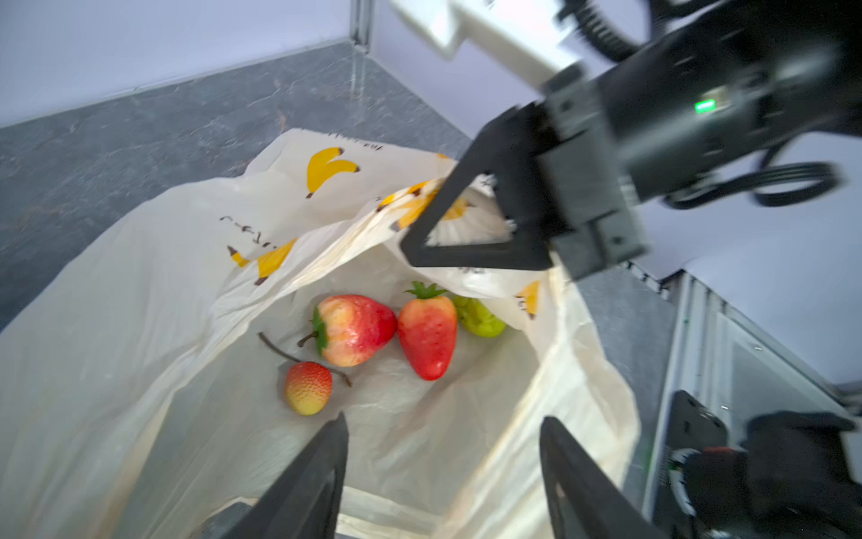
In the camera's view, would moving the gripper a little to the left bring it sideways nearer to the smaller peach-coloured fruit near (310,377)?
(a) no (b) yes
(b)
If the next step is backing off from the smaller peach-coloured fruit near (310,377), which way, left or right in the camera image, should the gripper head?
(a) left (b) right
(b)
